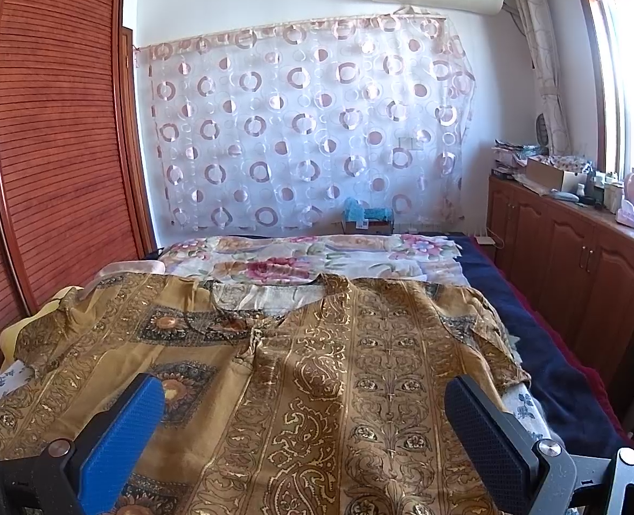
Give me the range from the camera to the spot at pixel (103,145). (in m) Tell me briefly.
1.11 m or so.

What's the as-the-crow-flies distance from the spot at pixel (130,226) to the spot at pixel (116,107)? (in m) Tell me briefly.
Around 0.55 m, point to point.

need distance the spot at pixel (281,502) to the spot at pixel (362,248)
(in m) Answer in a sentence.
I get 1.29 m.

